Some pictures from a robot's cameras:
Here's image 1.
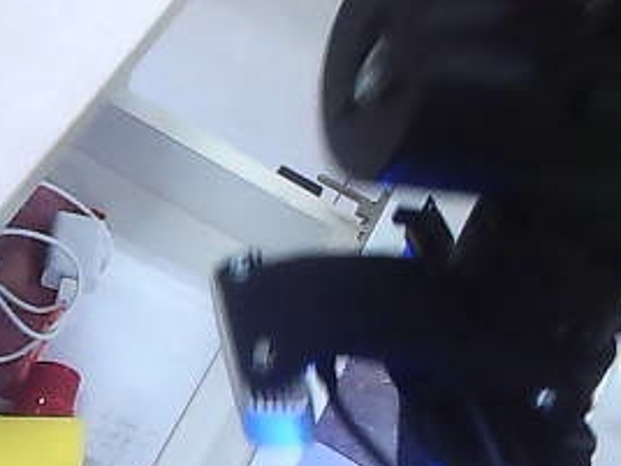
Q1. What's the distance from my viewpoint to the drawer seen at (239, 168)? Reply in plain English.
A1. The estimated depth of the drawer seen at (239, 168) from the camera is 719 mm.

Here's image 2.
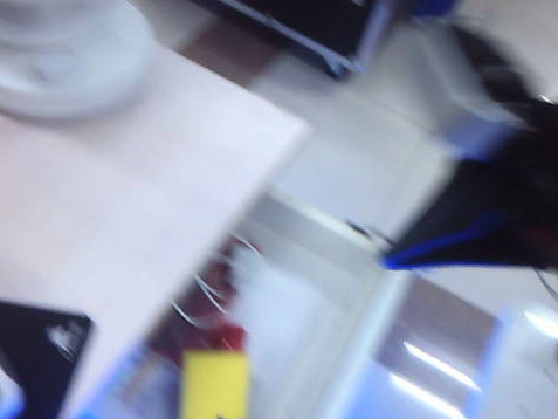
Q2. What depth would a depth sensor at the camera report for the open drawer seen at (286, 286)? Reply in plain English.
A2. Along the camera's viewing axis, the open drawer seen at (286, 286) is 713 mm out.

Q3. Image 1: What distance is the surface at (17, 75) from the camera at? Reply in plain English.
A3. The camera sees the surface at (17, 75) at a depth of 566 mm.

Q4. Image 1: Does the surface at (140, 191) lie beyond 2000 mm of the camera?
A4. Nope.

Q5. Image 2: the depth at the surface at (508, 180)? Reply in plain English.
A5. The camera sees the surface at (508, 180) at a depth of 249 mm.

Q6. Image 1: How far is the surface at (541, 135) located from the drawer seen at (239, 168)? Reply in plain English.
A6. The estimated distance from the drawer seen at (239, 168) to the surface at (541, 135) is 453 mm.

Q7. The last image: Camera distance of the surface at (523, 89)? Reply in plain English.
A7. The depth of the surface at (523, 89) is 215 mm.

